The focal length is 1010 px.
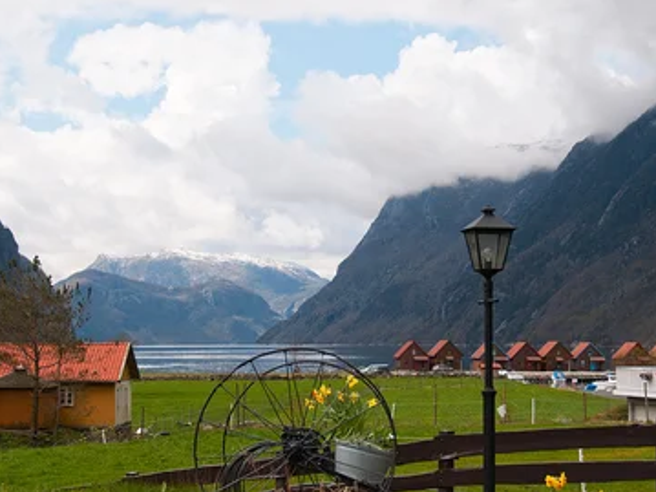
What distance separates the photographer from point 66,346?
53325mm

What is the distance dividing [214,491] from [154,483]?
74.1 inches

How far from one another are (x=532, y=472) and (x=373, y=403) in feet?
9.85

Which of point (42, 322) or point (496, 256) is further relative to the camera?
point (42, 322)

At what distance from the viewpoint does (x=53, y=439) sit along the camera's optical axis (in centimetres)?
5133

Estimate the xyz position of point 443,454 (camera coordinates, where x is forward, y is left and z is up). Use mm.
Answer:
(13816, -1601, -2898)

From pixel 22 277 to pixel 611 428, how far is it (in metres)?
48.2

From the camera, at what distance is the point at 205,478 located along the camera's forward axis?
42.6 ft

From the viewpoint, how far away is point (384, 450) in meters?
10.8

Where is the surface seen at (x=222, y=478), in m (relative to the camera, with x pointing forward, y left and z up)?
(10.34, 1.09, -2.39)

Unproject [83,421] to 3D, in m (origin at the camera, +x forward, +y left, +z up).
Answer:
(55.29, 13.32, -9.58)

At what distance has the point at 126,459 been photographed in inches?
1362

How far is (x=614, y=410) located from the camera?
47316mm

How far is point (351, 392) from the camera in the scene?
12.4 metres

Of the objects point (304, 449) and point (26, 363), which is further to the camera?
point (26, 363)

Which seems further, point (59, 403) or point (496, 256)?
point (59, 403)

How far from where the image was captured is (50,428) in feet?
179

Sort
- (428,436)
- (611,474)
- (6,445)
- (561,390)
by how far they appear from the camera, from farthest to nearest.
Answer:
(561,390)
(6,445)
(428,436)
(611,474)

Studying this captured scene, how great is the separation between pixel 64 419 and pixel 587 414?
28.0 metres

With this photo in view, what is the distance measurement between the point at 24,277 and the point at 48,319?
4.61 m

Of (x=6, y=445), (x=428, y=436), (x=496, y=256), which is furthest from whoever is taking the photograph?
(x=6, y=445)

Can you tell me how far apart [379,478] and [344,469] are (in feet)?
1.28

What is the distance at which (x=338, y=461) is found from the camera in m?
10.6
